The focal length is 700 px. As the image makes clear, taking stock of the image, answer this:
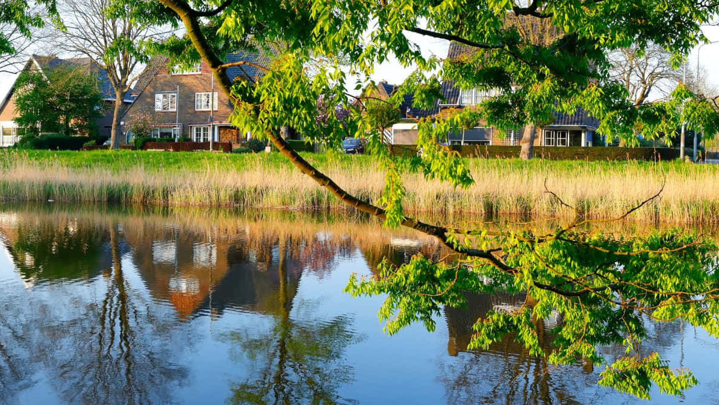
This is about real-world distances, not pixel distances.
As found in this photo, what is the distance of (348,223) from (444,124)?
11.3m

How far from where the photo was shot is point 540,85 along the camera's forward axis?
6.74 metres

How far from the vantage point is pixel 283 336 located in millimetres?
7002

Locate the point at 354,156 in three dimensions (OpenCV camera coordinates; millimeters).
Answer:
(-150, -1183, 17873)

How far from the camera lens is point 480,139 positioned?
4937 cm

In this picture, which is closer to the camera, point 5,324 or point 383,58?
point 383,58

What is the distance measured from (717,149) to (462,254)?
5129 cm

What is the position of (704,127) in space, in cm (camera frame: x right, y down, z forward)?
(293, -65, 629)

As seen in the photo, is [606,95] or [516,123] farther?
[516,123]

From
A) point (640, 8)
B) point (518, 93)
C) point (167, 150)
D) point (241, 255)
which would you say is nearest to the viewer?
point (640, 8)

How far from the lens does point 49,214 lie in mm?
16042

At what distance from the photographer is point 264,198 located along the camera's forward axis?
1747 centimetres

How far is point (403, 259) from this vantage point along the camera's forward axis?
11222 mm

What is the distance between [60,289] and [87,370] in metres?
3.10

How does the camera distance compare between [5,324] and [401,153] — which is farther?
[5,324]

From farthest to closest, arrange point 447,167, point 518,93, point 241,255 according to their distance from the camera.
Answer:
point 241,255 > point 518,93 > point 447,167

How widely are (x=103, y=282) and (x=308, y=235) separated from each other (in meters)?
5.09

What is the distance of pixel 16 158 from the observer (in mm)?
21354

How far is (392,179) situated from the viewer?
386cm

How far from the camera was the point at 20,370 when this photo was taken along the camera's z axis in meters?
5.72

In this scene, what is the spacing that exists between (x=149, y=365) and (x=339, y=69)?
3.65m

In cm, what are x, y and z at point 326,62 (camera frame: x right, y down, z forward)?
(-19, -78, 385)

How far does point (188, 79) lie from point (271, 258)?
42530 millimetres
